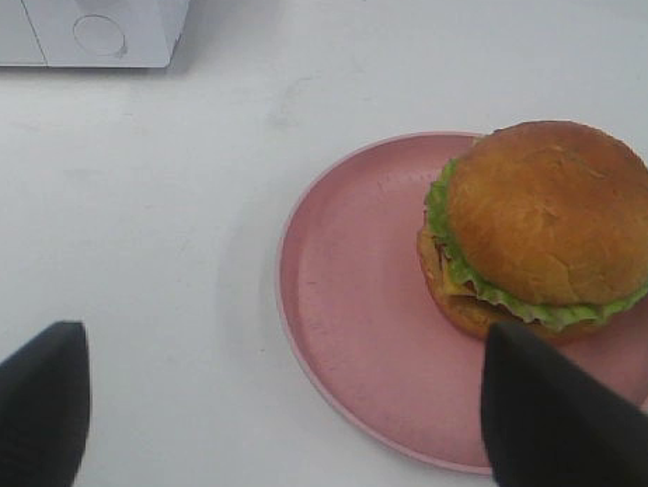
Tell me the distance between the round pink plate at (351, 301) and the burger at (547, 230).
roughly 0.123 m
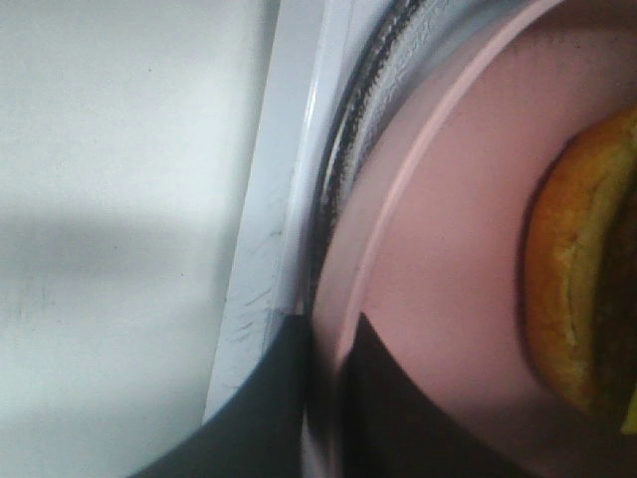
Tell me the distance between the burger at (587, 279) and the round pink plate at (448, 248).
roughly 0.041 m
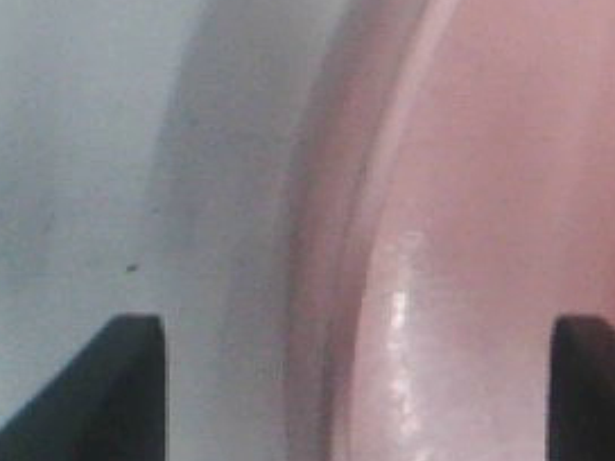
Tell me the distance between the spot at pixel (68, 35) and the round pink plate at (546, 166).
roughly 0.078 m
